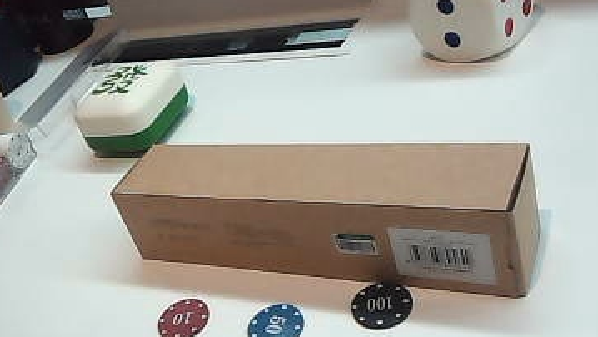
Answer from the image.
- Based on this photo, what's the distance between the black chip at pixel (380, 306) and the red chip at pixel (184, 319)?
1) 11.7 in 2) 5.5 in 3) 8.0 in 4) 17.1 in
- 2
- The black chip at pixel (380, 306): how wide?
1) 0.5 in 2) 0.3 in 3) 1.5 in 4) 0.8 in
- 3
